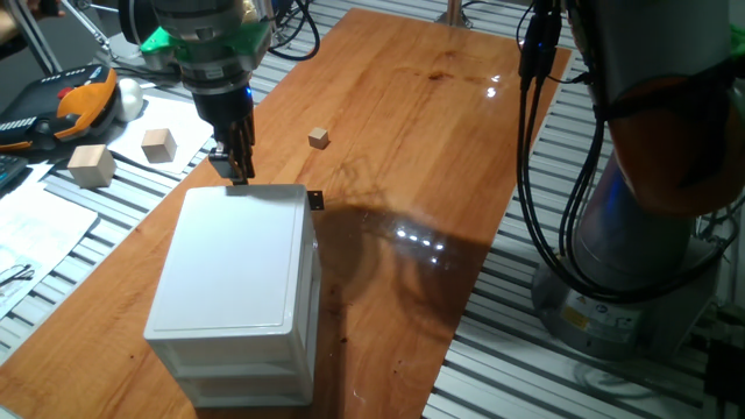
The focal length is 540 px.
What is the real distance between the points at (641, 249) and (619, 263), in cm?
3.0
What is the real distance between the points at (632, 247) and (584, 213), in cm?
7.3
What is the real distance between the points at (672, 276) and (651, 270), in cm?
2.9
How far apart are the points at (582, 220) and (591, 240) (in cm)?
3.1
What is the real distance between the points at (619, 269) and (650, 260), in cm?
3.6
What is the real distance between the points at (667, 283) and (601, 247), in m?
0.089
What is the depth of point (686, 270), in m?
0.659
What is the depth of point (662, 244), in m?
0.649
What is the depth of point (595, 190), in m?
0.695
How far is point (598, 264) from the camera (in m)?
0.681
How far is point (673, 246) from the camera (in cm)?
64.8
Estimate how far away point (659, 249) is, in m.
0.649
